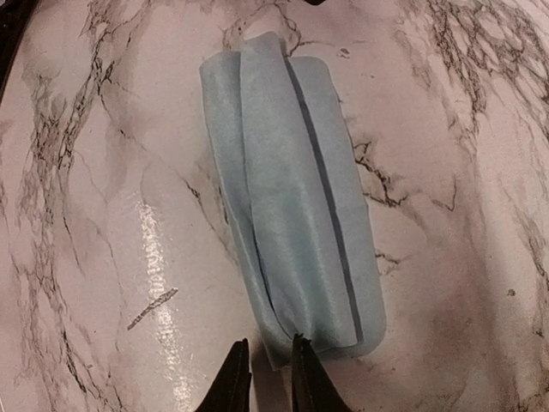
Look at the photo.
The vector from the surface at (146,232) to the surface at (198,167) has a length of 35 millimetres.
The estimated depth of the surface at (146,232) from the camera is 118 millimetres.
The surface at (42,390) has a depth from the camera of 98 millimetres.
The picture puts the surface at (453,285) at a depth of 104 millimetres.
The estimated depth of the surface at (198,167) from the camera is 124 millimetres.
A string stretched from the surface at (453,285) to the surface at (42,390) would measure 201 millimetres.
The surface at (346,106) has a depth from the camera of 128 millimetres.
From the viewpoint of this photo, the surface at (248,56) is 124 millimetres away.
